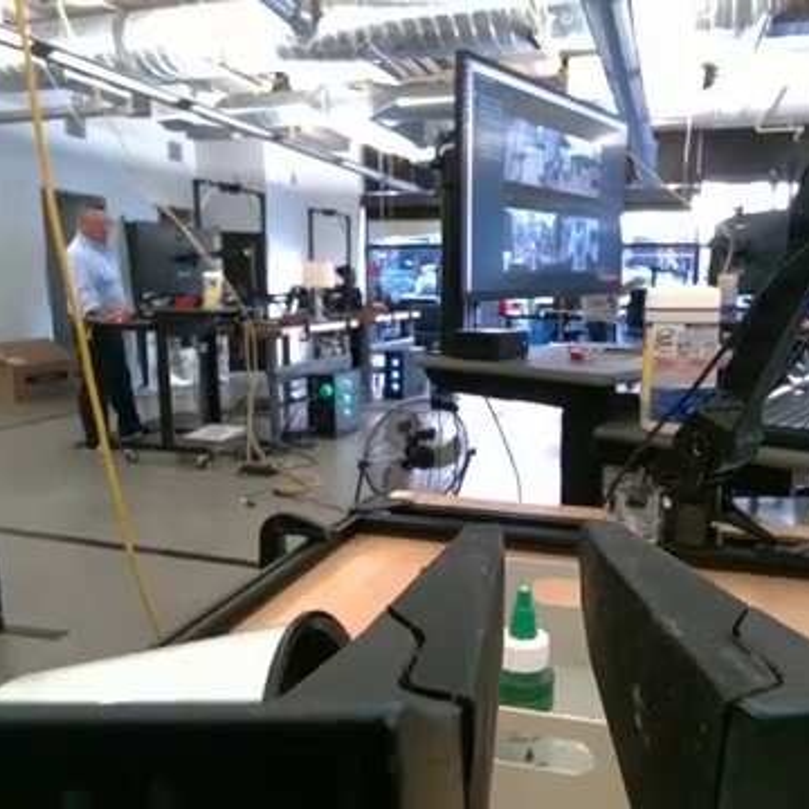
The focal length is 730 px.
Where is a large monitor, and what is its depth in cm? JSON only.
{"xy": [540, 142], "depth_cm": 138.0}
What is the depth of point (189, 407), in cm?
467.1
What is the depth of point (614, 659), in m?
0.088
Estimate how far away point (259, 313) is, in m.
4.390
